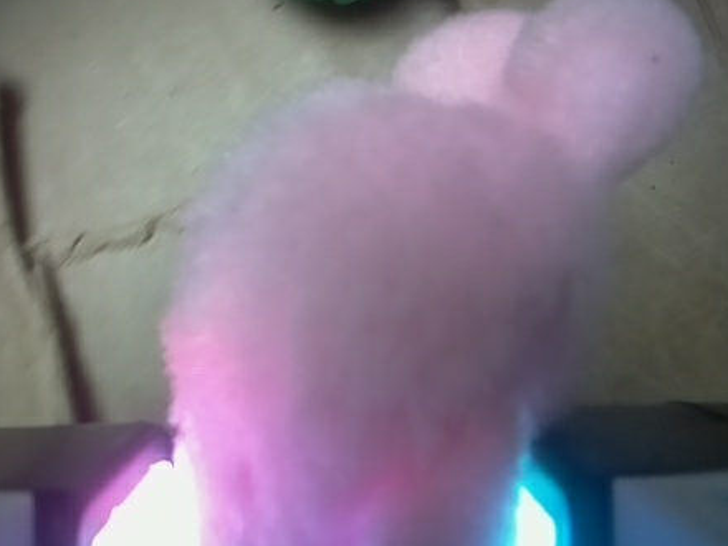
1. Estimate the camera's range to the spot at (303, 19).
Maybe 11.7 centimetres.
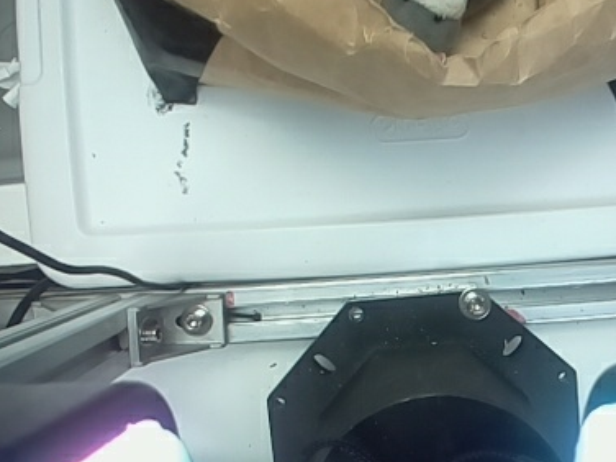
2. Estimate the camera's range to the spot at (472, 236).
Maybe 26.3 centimetres.
